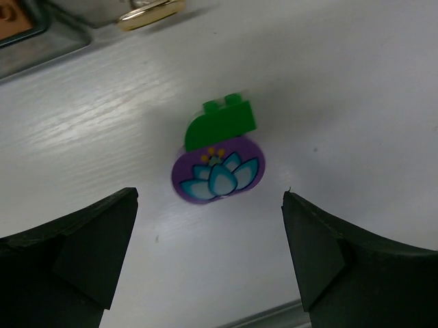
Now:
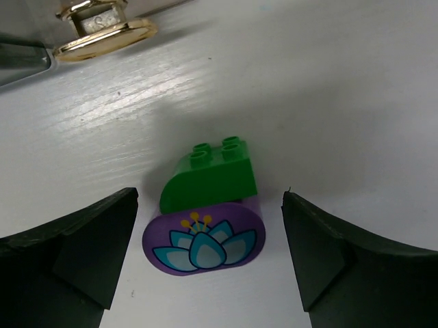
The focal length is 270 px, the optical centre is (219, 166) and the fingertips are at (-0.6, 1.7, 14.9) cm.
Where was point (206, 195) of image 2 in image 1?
[219, 133]
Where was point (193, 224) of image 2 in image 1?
[210, 158]
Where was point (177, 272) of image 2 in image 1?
[199, 202]
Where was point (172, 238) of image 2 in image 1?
[194, 171]
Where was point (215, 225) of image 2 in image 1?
[227, 156]
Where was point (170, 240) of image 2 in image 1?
[193, 174]
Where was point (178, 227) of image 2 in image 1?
[199, 161]
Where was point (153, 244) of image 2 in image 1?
[180, 178]
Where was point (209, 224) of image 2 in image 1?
[223, 156]
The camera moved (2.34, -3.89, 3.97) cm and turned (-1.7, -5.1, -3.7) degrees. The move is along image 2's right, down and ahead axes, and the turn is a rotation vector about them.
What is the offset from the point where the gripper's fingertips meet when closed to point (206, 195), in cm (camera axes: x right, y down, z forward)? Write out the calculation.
Same point in image 1: (219, 133)
Lens distortion: small
Corrected for the turn = (219, 133) rotated by (1.7, 5.1, 3.7) degrees = (246, 126)
Shift in y = 126 - 195 = -69 px
Pixels from centre = 126 - 166 = -40 px
Depth = (focal length × move down - pixels from centre × move ahead) / shift = (270 × (-3.89) - (-40) × 3.97) / (-69) = (-1050.3 - (-158.8)) / (-69) = -891.5 / (-69) = 12.9 cm
Right of the camera = (x - centre x) × depth / focal length = (206 - 219) × 12.9 / 270 = -0.6 cm
Down from the camera = (y - centre y) × depth / focal length = (195 - 166) × 12.9 / 270 = 1.4 cm
Offset = (right, down, depth) - fingertips = (-0.6, 1.4, 12.9) - (-0.6, 1.7, 14.9) = (0.0, -0.3, -2.0) cm
Between the fingers? maybe
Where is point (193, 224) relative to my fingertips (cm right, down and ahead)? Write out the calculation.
Same point in image 1: (210, 158)
Lens distortion: small
Corrected for the turn = (210, 158) rotated by (1.7, 5.1, 3.7) degrees = (235, 150)
Shift in y = 150 - 224 = -74 px
Pixels from centre = 150 - 166 = -16 px
Depth = (focal length × move down - pixels from centre × move ahead) / shift = (270 × (-3.89) - (-16) × 3.97) / (-74) = (-1050.3 - (-63.52)) / (-74) = -986.78 / (-74) = 13.3 cm
Right of the camera = (x - centre x) × depth / focal length = (193 - 219) × 13.3 / 270 = -1.3 cm
Down from the camera = (y - centre y) × depth / focal length = (224 - 166) × 13.3 / 270 = 2.9 cm
Offset = (right, down, depth) - fingertips = (-1.3, 2.9, 13.3) - (-0.6, 1.7, 14.9) = (-0.7, 1.2, -1.6) cm
Between the fingers? yes
